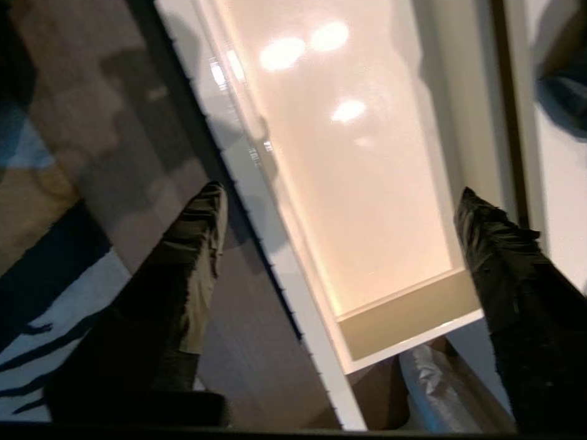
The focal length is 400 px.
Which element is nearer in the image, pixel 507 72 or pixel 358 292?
pixel 507 72

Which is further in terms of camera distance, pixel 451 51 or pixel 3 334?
pixel 3 334

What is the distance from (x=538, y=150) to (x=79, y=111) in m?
0.60

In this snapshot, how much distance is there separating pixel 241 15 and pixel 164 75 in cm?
32.2

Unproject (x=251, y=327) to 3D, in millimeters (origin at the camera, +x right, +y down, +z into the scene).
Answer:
(-83, 214, 799)

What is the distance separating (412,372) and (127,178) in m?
0.66

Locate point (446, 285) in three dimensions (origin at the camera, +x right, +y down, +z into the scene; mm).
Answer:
(173, 74, 452)

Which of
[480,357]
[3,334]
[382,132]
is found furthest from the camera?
[3,334]

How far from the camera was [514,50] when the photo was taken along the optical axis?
10.13 inches

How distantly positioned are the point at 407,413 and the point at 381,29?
3.061ft

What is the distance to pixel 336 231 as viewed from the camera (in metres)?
0.42

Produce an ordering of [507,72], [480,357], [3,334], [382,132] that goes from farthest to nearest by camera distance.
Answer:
[3,334] > [480,357] > [382,132] > [507,72]

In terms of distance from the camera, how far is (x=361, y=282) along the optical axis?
1.454 feet

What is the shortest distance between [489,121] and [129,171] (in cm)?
52.8

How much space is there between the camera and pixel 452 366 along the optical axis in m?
0.84

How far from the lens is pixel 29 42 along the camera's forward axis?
22.13 inches

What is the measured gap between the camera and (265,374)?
0.84 m

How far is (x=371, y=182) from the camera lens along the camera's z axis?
403 millimetres

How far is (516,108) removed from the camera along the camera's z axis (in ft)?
0.96

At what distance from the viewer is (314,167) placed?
1.272ft

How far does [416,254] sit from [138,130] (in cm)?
45.4

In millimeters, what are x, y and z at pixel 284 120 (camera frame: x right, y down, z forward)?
(-8, -90, 366)
